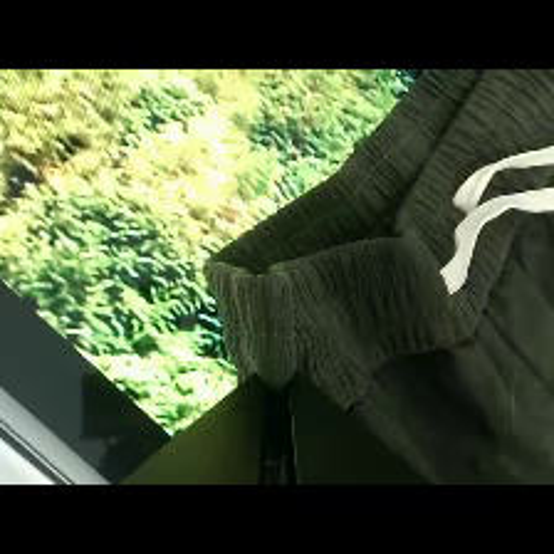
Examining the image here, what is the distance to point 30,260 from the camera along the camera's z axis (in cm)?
25.7

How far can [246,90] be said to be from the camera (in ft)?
0.904

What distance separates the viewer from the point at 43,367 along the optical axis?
253 millimetres

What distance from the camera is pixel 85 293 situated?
25.9cm

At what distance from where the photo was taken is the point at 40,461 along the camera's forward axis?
0.250m

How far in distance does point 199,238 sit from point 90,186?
0.053 m

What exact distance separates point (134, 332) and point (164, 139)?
88mm

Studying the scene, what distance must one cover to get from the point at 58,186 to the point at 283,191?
10.0 centimetres

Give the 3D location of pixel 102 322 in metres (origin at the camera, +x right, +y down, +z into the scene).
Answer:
(-0.068, 0.016, 0.259)

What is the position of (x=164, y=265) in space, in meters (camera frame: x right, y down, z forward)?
(-0.042, -0.009, 0.264)

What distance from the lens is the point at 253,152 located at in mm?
273

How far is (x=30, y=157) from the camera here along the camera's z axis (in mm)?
260

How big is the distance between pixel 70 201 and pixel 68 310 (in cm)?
4.8

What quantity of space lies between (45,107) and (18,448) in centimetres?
14.8

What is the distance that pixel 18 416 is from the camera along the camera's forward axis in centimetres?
25.1

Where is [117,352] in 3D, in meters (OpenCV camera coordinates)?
(-0.061, 0.028, 0.259)

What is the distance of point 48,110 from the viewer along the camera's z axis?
0.859 feet

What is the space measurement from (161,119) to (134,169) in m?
0.026
